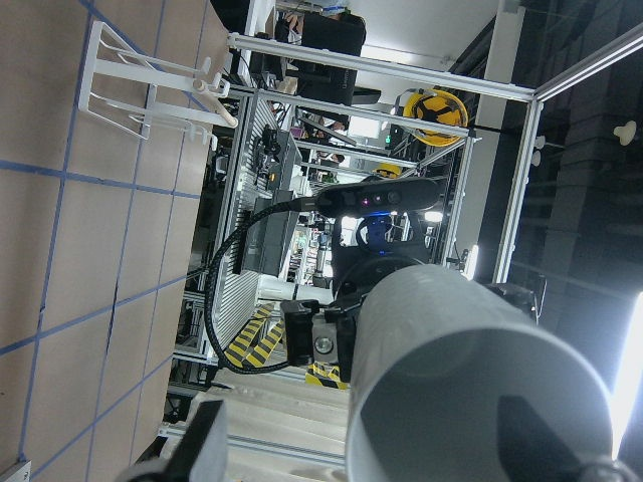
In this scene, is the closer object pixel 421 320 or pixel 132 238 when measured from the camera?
pixel 421 320

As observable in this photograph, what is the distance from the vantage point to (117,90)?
2.532 ft

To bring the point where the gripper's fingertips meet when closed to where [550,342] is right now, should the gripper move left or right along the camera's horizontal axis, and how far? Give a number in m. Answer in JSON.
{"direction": "right", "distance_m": 0.060}

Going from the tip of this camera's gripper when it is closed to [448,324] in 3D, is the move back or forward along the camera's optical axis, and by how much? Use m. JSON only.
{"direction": "back", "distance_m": 0.024}

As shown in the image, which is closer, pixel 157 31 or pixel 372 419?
pixel 372 419

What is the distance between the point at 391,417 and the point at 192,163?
1146 mm

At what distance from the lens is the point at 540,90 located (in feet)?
4.04

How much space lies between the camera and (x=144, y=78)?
2.242 feet

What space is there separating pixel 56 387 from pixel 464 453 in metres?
0.77

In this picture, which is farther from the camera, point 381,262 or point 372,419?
point 381,262

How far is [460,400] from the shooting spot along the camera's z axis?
0.687 feet

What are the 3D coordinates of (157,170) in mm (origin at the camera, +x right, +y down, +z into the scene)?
(-363, -158, 1014)

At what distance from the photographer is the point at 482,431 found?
0.632 feet

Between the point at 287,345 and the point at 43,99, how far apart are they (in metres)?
0.53

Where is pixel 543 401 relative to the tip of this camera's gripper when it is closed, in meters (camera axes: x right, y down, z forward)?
(0.066, -0.001, 0.006)

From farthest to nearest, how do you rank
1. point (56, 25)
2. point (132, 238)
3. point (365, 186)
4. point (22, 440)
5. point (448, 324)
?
point (132, 238), point (22, 440), point (56, 25), point (365, 186), point (448, 324)

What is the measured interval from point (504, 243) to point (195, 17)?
1.02 m

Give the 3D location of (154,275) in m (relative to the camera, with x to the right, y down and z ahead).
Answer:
(-0.408, 0.078, 1.117)

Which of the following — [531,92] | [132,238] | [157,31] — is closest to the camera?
[157,31]

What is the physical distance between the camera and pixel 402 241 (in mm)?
318

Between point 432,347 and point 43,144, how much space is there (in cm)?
60.1

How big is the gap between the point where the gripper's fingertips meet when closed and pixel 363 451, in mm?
18

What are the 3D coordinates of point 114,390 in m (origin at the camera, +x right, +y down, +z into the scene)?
(-0.453, 0.318, 1.004)

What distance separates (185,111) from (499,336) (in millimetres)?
830

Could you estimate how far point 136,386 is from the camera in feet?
3.72

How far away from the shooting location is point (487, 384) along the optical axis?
20.4 centimetres

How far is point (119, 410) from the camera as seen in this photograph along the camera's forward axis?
1.05 m
